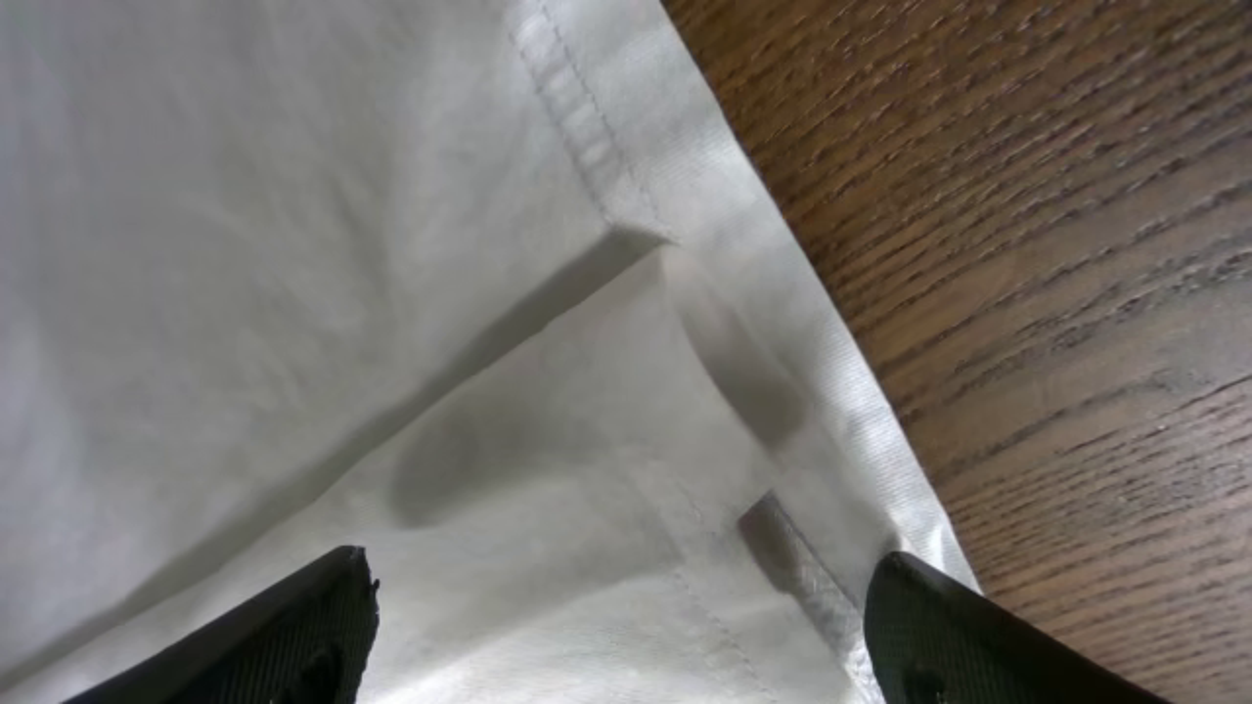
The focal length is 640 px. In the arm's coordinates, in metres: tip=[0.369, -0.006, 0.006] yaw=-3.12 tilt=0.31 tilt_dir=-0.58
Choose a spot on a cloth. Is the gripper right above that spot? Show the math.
Cloth: pixel (376, 335)
Where the gripper would land: (635, 546)
Gap right in the picture ≈ -0.048 m
Gap up in the picture ≈ 0.032 m
Picture right, in the arm's axes = (cos(yaw), sin(yaw)) = (cos(-3.12), sin(-3.12)) = (-1.000, -0.022)
Picture up, in the arm's axes = (-sin(yaw), cos(yaw)) = (0.022, -1.000)
Move = gap right × picture right + gap up × picture up = -0.048 × (-1.000, -0.022) + 0.032 × (0.022, -1.000) = (0.049, -0.031) m
Goal = tip + move = (0.369, -0.006) + (0.049, -0.031) = (0.418, -0.037) m
Length of the move = √(0.049² + (-0.031)²) = 0.058 m
Lined up (within 0.02 m)? 0.058 ≥ 0.02, so no
